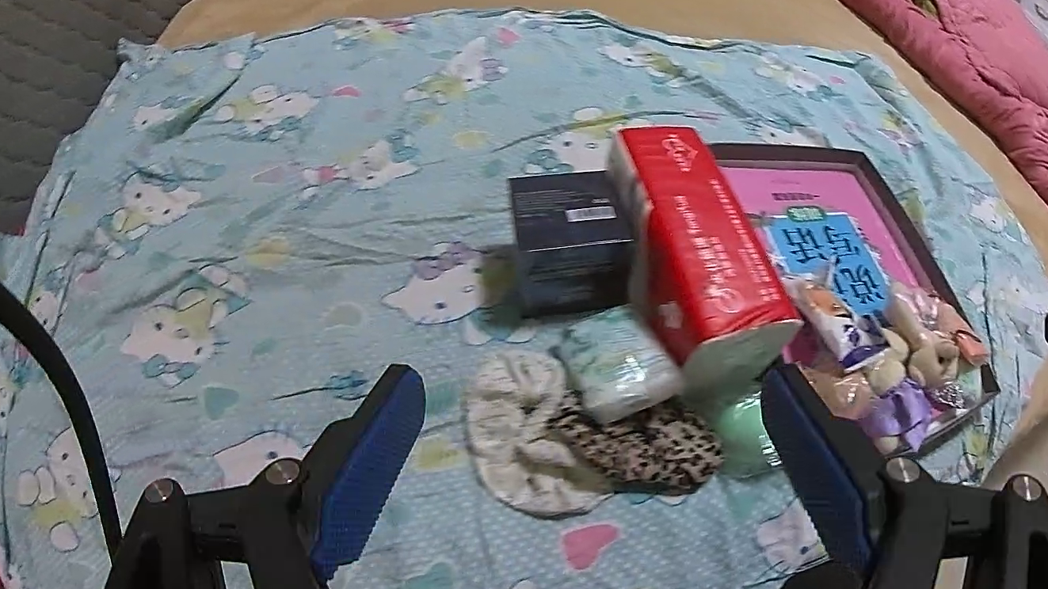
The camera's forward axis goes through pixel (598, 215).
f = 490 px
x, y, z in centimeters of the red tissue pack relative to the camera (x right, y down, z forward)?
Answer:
(6.5, 3.0, 27.3)
